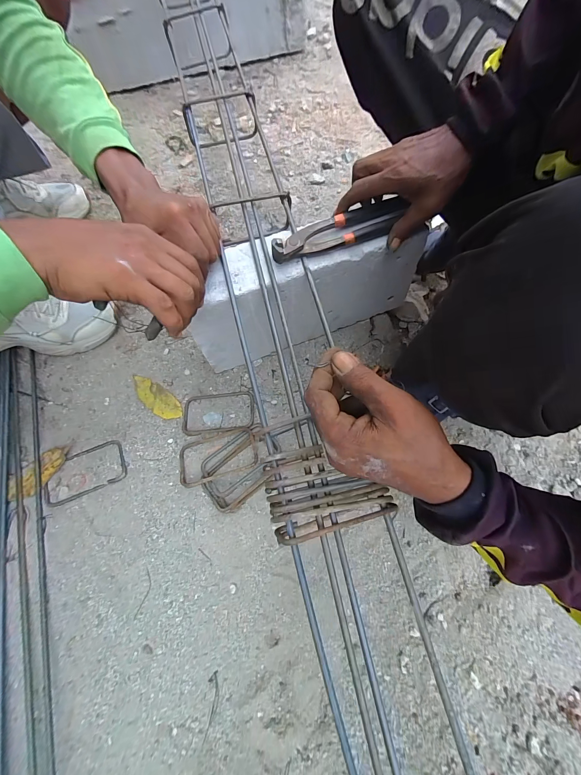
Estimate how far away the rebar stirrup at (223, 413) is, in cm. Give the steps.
Endpoints: (182, 419), (256, 409)
True span ≈ 12.7 cm
Apparent span = sqrt((256 - 182)^2 + (419 - 409)^2) = 75 px
Focal length ≈ 300 px
Depth = focal length * true span / apparent span = 300 * 12.7 / 75 = 50.8 cm
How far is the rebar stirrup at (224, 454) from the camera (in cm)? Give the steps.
Endpoints: (179, 470), (260, 437)
True span ≈ 13.5 cm
Apparent span = sqrt((260 - 179)^2 + (470 - 437)^2) = 87 px
Depth = focal length * true span / apparent span = 300 * 13.5 / 87 = 46.6 cm
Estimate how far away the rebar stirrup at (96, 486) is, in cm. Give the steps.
Endpoints: (43, 490), (124, 456)
True span ≈ 13.8 cm
Apparent span = sqrt((124 - 43)^2 + (490 - 456)^2) = 88 px
Depth = focal length * true span / apparent span = 300 * 13.8 / 88 = 47.0 cm
